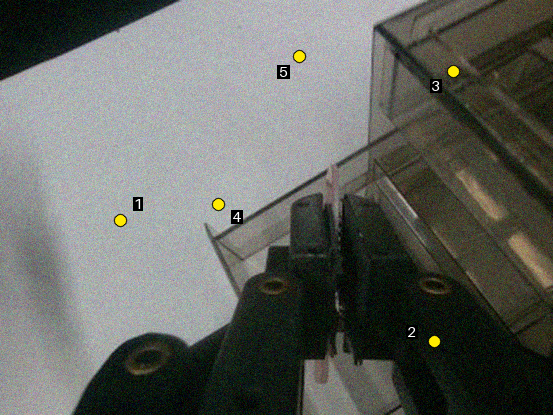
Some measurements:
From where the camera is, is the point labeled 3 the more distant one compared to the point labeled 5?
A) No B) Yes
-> A
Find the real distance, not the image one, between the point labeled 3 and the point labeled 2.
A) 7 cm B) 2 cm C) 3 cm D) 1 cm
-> A
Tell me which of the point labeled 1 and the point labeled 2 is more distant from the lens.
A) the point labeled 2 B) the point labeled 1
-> B
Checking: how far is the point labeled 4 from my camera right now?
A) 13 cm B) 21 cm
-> B
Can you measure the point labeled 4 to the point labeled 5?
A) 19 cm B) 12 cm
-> B
